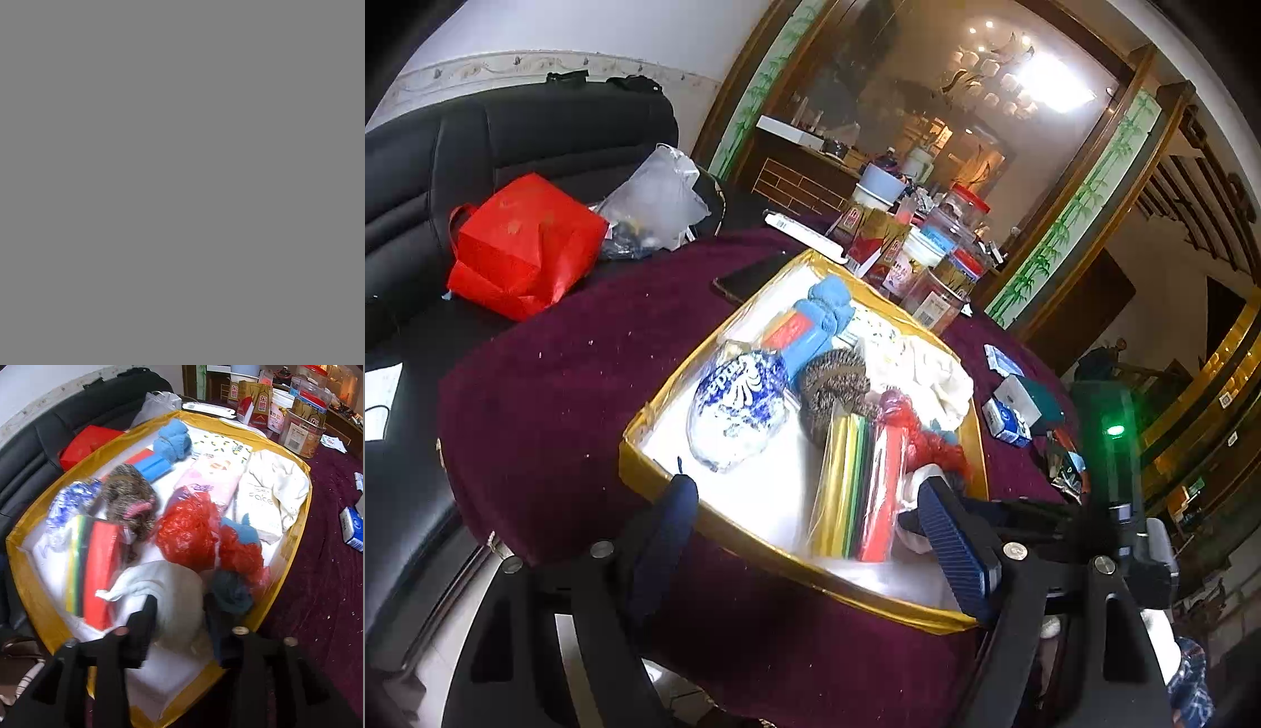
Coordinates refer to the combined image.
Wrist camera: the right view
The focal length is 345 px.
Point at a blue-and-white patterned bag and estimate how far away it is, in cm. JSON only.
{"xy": [738, 409], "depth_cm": 18.0}
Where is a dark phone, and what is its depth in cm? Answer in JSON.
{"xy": [746, 277], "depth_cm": 34.6}
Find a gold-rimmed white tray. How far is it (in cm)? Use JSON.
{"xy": [634, 448], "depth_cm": 12.2}
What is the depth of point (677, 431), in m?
0.180
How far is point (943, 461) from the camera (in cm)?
25.3
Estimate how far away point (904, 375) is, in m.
0.313
